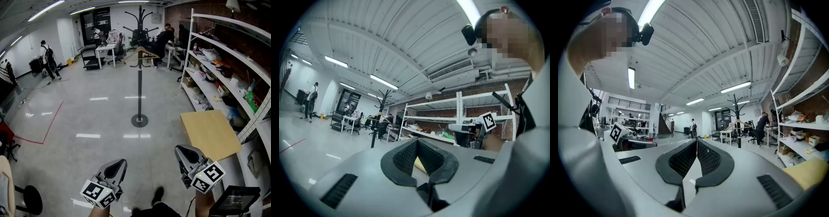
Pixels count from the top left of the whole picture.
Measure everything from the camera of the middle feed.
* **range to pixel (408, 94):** 3.9 m
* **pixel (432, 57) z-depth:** 1.4 m
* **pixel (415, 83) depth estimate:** 2.7 m
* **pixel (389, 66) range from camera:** 2.0 m
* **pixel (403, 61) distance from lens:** 1.5 m
